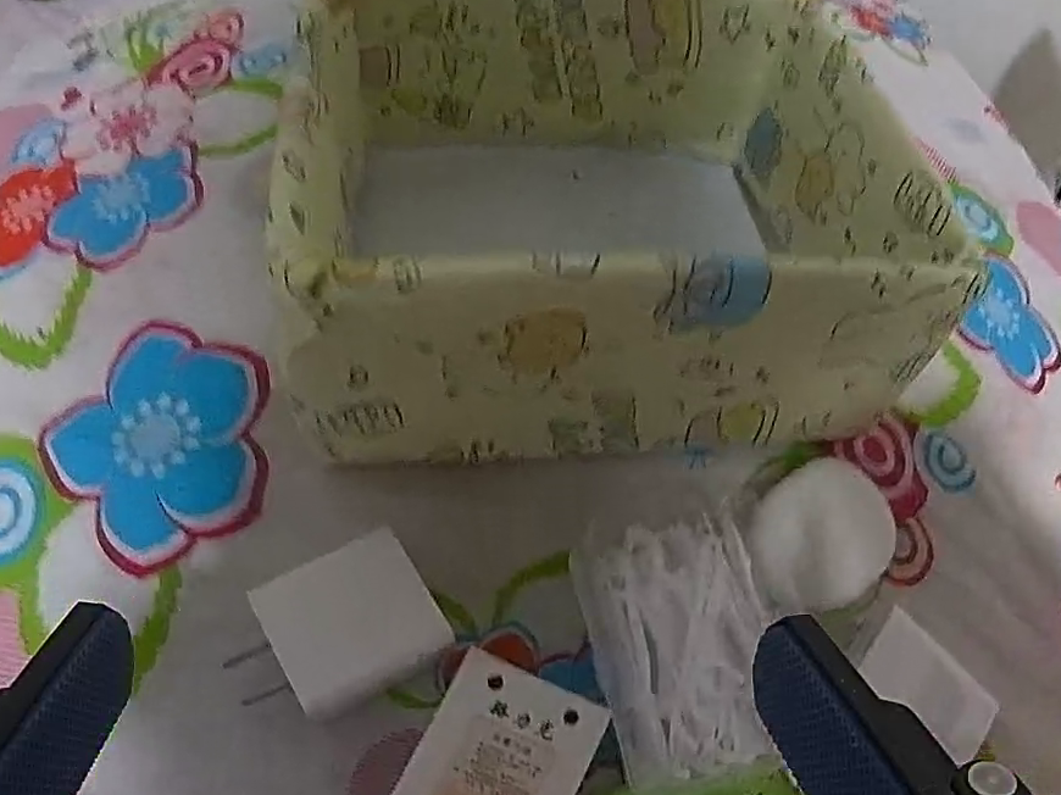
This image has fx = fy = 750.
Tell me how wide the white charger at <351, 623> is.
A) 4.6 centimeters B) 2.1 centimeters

A)

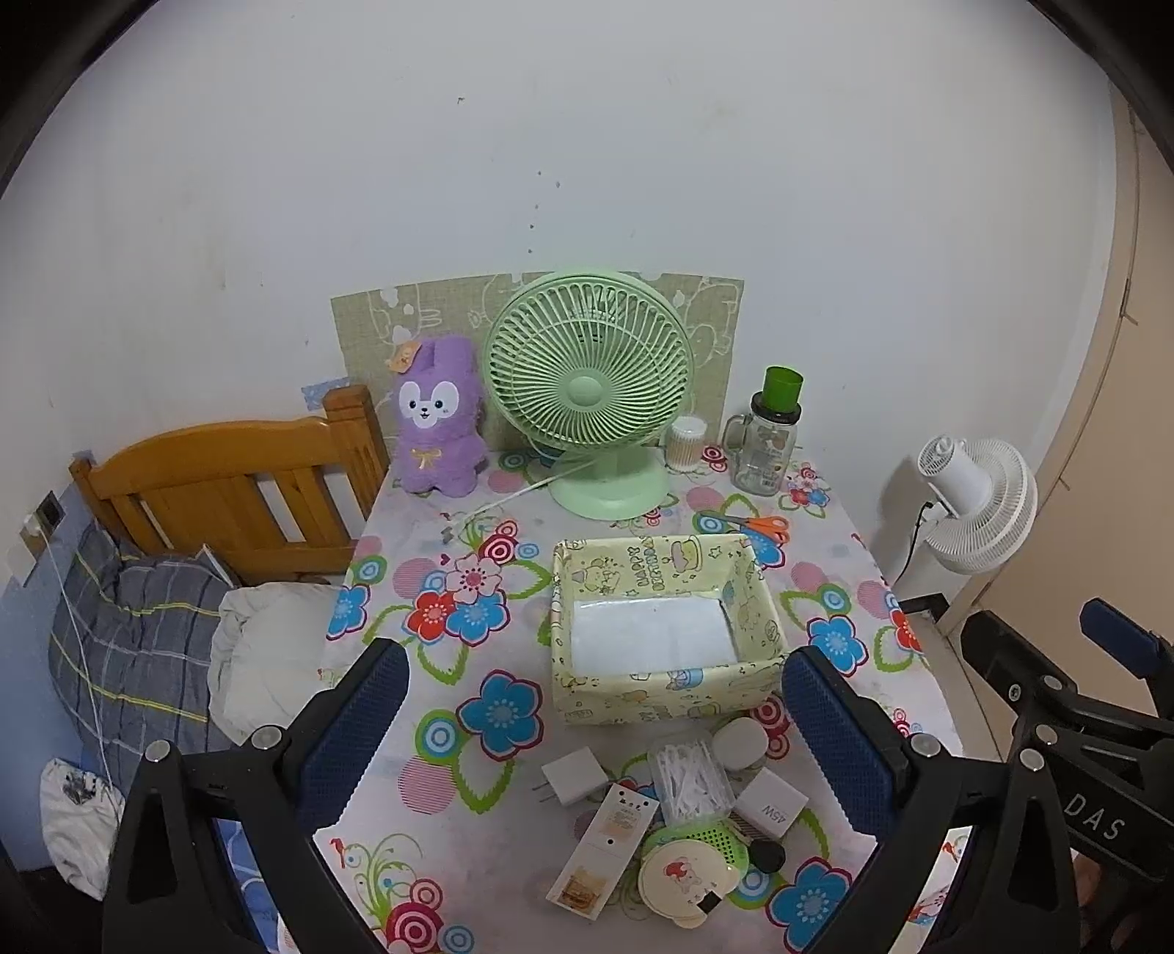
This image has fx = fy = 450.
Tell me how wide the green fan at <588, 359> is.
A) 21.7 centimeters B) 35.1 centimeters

A)

